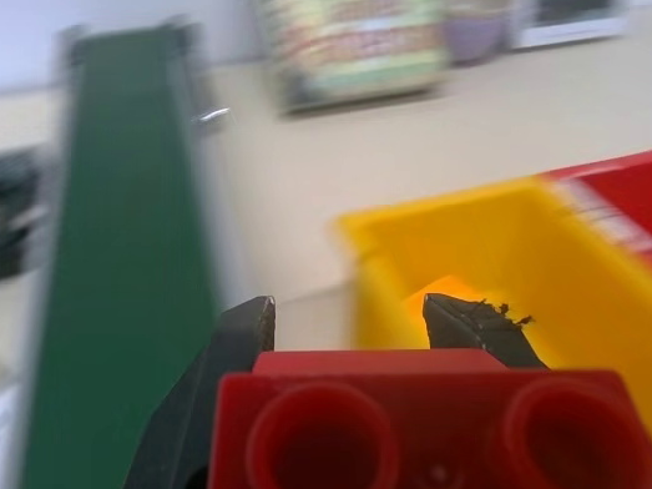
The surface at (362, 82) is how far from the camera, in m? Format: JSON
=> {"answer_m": 0.490}
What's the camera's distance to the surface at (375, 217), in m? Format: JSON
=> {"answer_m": 0.247}
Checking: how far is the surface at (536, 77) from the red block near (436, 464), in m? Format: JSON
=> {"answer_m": 0.595}
